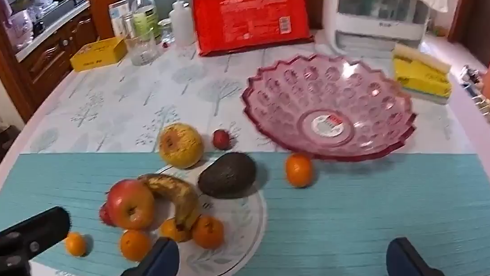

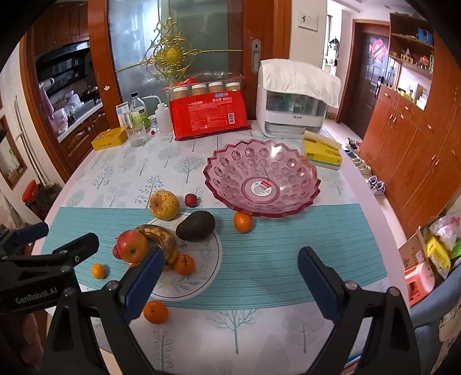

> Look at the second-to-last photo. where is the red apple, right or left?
left
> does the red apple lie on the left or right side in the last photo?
left
